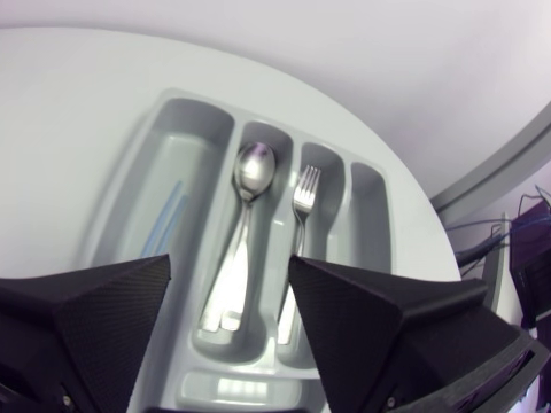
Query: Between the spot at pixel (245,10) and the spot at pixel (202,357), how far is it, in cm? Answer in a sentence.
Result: The segment joining the spot at pixel (202,357) and the spot at pixel (245,10) has a length of 47.9 cm.
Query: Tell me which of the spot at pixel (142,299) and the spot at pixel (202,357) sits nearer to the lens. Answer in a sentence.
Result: The spot at pixel (142,299) and the spot at pixel (202,357) differ in depth, and the closer of them is the spot at pixel (142,299).
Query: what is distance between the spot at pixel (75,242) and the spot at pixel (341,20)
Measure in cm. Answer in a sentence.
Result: Between the spot at pixel (75,242) and the spot at pixel (341,20), the distance is 50.2 cm.
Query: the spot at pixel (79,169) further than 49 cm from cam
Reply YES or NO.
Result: NO
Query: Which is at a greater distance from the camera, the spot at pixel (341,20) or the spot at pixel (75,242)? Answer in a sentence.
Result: Of the spot at pixel (341,20) and the spot at pixel (75,242), the more remote from the camera is the spot at pixel (341,20).
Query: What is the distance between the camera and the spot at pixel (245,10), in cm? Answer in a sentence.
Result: The z-distance from the camera to the spot at pixel (245,10) is 35.0 cm.
